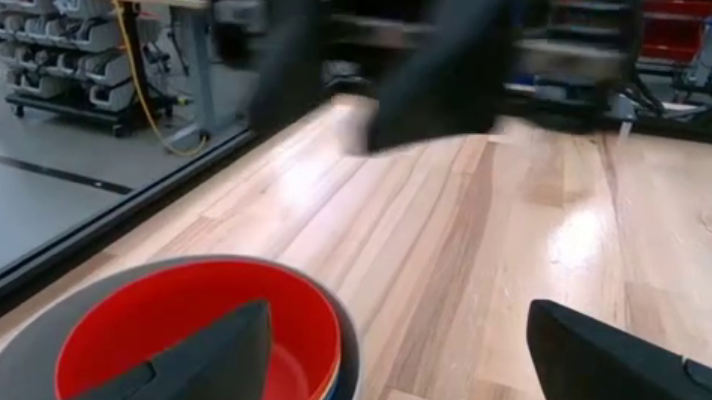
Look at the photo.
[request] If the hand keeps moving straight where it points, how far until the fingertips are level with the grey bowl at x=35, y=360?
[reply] The grey bowl at x=35, y=360 is 8.3 centimeters ahead.
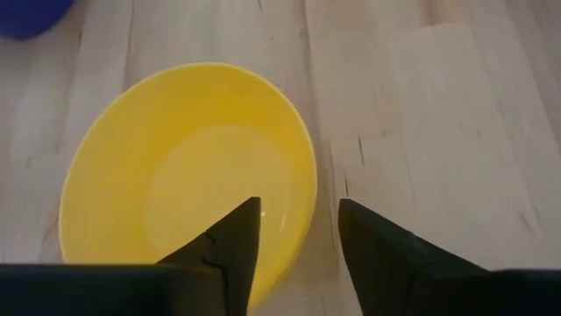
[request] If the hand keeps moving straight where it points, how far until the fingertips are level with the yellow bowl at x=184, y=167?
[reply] The yellow bowl at x=184, y=167 is 6.0 centimeters ahead.
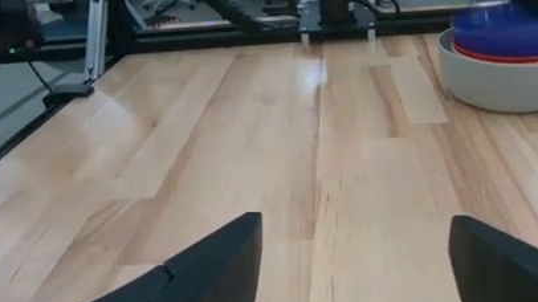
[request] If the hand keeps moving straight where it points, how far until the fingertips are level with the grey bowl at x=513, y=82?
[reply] The grey bowl at x=513, y=82 is 32.5 centimeters ahead.
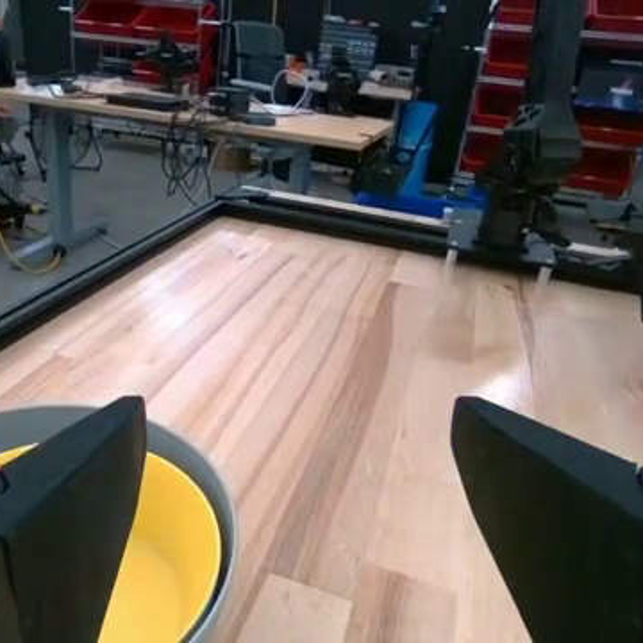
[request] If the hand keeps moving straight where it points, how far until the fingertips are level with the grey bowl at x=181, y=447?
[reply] The grey bowl at x=181, y=447 is 13.5 centimeters ahead.
